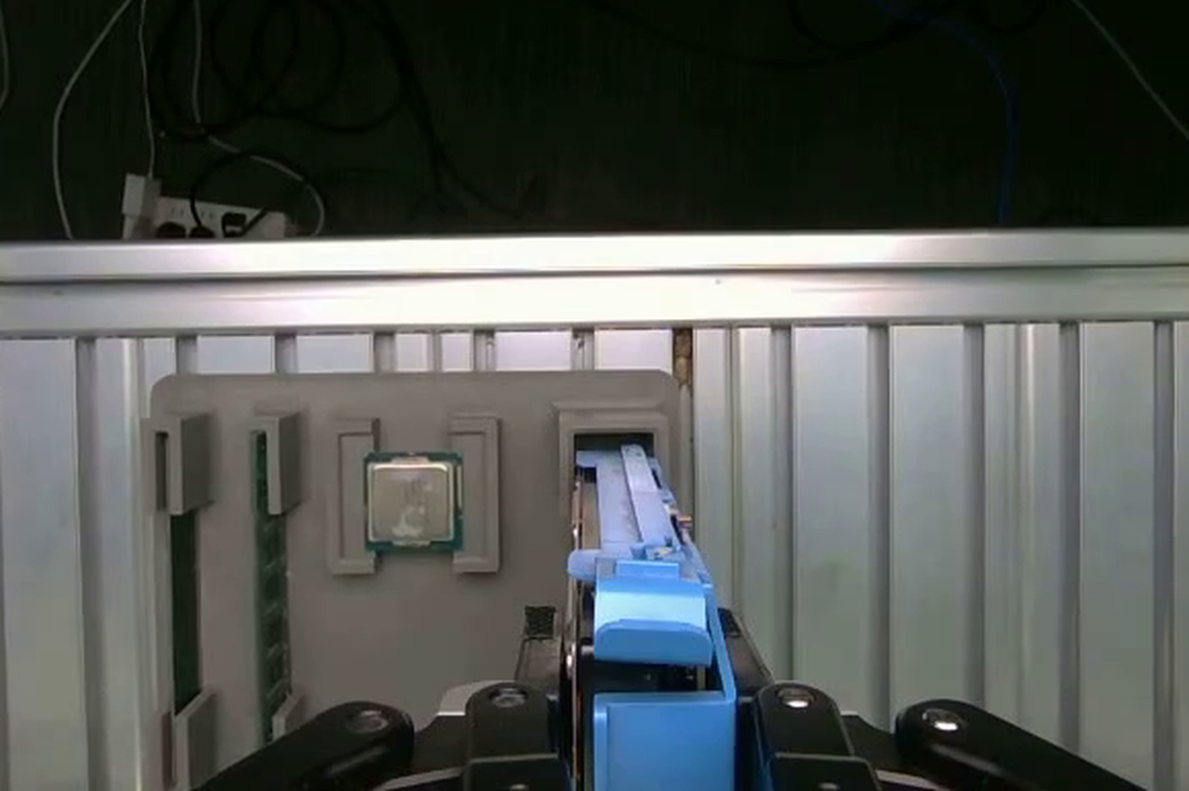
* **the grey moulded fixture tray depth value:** 31.7 centimetres
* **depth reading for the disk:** 18.5 centimetres
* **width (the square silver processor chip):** 3.6 centimetres
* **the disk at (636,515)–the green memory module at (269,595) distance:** 18.2 centimetres
